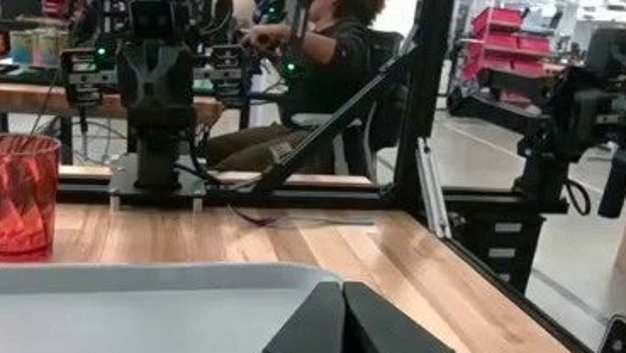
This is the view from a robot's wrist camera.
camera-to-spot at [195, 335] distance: 445 millimeters
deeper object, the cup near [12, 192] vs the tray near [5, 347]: the cup
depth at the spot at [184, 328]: 451 millimeters
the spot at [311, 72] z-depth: 2035 millimeters
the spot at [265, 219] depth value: 734 millimeters
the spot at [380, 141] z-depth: 2267 millimeters
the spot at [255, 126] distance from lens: 2327 millimeters
